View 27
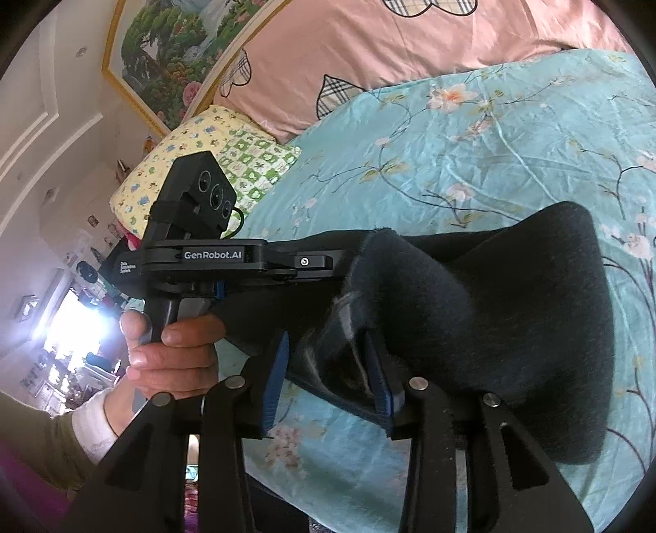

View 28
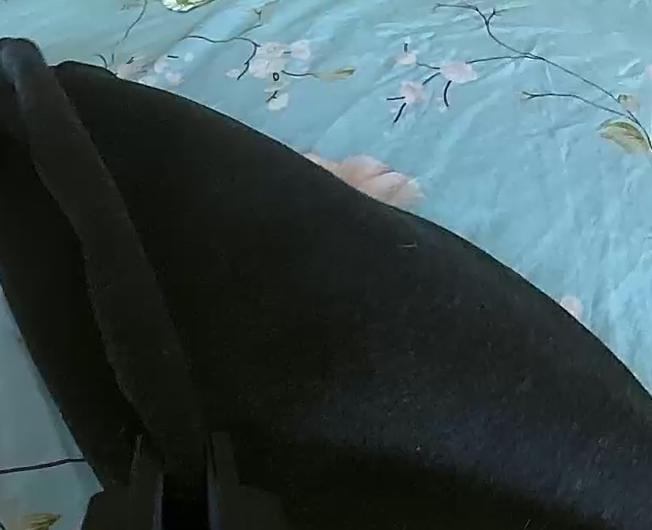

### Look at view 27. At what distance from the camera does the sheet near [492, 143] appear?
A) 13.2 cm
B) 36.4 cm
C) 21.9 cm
C

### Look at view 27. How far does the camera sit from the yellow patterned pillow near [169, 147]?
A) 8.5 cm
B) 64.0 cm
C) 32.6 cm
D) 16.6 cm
B

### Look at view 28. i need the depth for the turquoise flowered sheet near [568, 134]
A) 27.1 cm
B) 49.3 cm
A

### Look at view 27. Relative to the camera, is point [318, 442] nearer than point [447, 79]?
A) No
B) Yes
B

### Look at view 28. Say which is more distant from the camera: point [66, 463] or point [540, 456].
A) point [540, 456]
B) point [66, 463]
B

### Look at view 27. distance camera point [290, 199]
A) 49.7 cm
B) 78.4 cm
A

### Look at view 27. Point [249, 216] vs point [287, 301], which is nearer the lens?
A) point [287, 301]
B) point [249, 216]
A

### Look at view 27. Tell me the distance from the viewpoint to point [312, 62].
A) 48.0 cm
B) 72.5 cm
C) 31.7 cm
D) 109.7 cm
A

